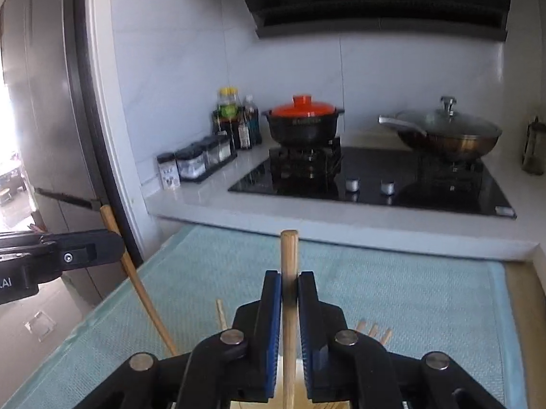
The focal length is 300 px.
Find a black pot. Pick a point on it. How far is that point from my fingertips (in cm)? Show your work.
Where the fingertips would meet: pixel (289, 281), depth ≈ 12.9 cm
Black pot: pixel (317, 129), depth ≈ 80.6 cm
Ahead = object depth - fingertip depth = 80.6 - 12.9 = 67.7 cm
Right of the fingertips ≈ 8.3 cm
Down from the fingertips ≈ -23.5 cm
Straight-line distance = sqrt(ahead^2 + right^2 + down^2) = sqrt(67.7^2 + 8.3^2 + (-23.5)^2) = 72.1 cm
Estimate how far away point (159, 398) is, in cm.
6.3
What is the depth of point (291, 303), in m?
0.120
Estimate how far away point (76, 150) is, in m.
0.769
